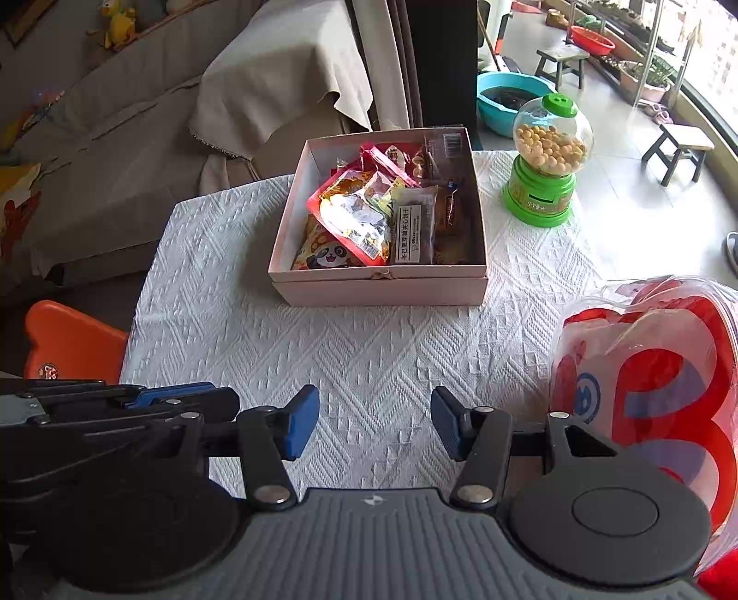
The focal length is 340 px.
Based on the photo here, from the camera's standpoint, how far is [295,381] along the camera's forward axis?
1.077 ft

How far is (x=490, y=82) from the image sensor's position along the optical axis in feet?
3.881

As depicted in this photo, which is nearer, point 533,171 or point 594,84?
point 533,171

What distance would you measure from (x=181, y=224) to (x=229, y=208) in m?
0.090

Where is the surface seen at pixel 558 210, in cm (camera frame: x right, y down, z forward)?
(20.8, -11.5, 33.4)

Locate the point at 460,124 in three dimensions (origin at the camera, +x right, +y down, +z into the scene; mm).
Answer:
(335, -728, 1159)

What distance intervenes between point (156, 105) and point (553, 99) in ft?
4.210

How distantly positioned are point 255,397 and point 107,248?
3.367ft

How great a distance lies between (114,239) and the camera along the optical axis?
2.815ft

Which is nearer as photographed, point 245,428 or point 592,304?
point 245,428

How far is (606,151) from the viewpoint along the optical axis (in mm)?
1110

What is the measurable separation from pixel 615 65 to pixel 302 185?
226.6 centimetres

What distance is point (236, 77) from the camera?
1.600ft

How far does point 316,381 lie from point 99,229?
100.2 centimetres

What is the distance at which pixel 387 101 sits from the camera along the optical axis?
881mm

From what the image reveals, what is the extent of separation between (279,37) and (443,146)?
42.6 centimetres

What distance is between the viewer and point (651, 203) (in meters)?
0.975

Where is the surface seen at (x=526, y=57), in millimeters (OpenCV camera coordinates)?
(923, -1542, 1499)

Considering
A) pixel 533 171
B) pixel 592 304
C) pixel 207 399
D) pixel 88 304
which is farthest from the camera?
pixel 88 304

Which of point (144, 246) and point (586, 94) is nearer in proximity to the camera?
point (144, 246)

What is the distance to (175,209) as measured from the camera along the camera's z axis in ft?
1.587

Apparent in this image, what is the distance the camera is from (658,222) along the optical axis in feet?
3.080

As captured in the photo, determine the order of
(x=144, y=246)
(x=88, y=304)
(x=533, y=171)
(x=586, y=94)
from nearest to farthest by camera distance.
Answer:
(x=533, y=171), (x=144, y=246), (x=88, y=304), (x=586, y=94)
